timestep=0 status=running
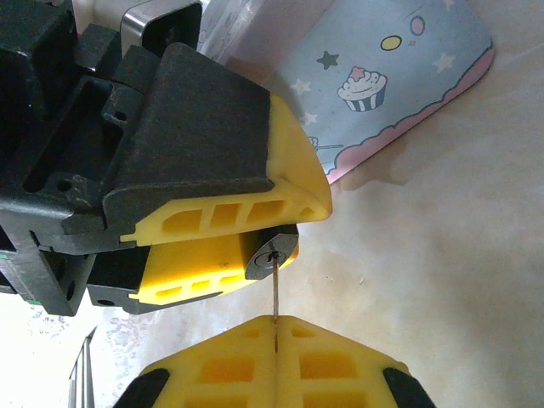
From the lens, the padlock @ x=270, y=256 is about 11.6 cm away.
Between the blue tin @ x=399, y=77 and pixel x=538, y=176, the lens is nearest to pixel x=538, y=176.
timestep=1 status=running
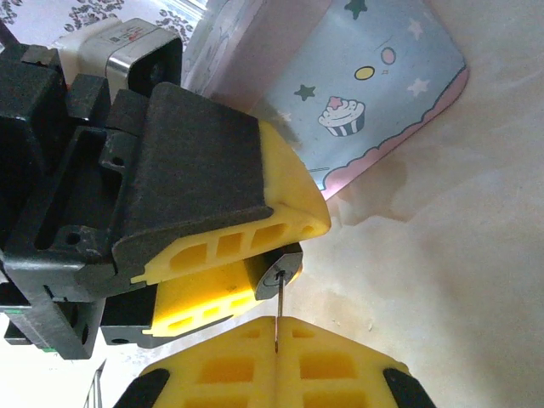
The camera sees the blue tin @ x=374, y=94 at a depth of 10.8 cm.
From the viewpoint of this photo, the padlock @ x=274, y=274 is 11.4 cm away.
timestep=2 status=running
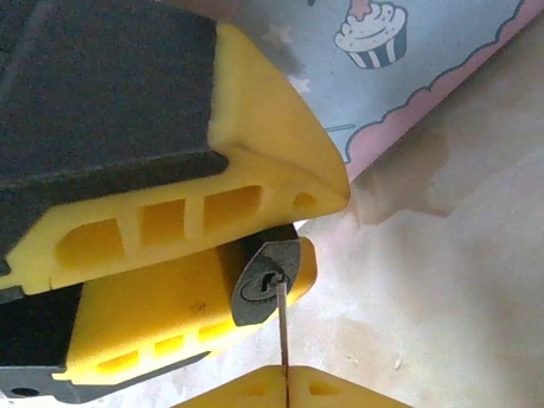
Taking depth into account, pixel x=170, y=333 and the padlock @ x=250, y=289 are 1.9 cm apart.
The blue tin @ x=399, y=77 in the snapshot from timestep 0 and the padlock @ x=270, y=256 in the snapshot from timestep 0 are 7.7 cm apart.
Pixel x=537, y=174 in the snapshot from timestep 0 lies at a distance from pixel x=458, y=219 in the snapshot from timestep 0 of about 2.4 cm.
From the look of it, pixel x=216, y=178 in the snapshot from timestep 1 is 8.6 cm from the camera.
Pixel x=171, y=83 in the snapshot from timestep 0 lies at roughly 9.1 cm from the camera.
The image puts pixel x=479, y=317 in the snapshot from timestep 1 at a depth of 9.0 cm.
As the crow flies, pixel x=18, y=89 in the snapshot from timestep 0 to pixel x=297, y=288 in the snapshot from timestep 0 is 12.7 cm.
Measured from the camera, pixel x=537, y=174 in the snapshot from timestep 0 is 9.0 cm away.
